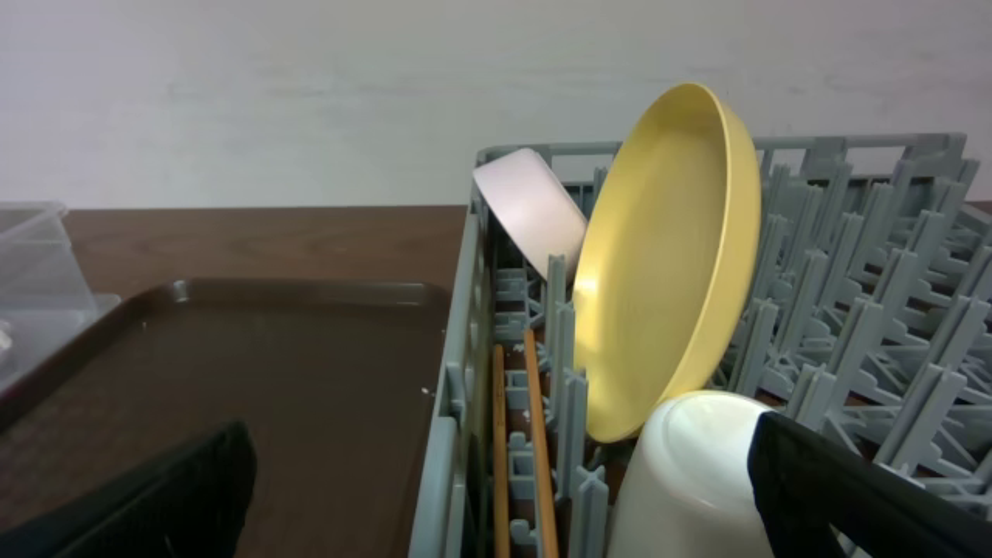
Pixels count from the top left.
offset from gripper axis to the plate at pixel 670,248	Right by 103 mm, then down by 36 mm
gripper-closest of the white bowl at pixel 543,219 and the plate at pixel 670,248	The plate
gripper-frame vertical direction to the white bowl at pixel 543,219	Down
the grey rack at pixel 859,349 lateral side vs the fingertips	Right
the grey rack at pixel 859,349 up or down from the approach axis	Down
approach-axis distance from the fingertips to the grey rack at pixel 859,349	161 mm
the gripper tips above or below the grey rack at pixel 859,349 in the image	Below
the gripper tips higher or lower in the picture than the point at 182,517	Higher
